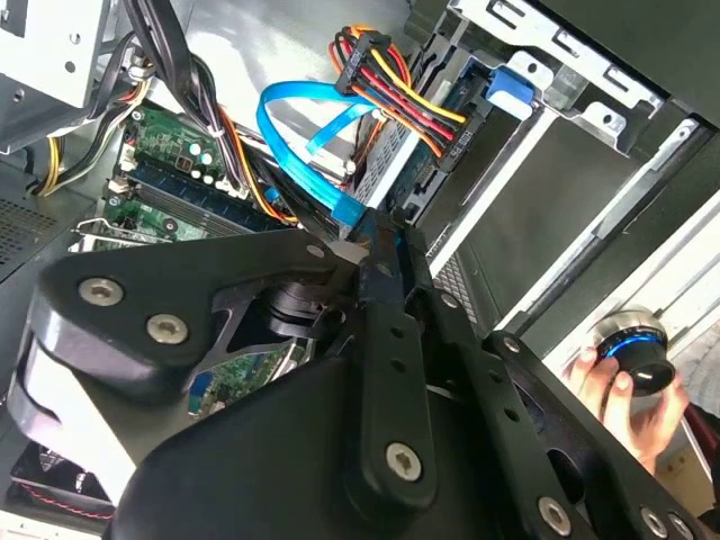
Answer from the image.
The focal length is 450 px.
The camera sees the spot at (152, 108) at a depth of 30.5 centimeters.
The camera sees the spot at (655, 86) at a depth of 14.8 centimeters.
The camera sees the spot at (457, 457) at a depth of 7.7 centimeters.
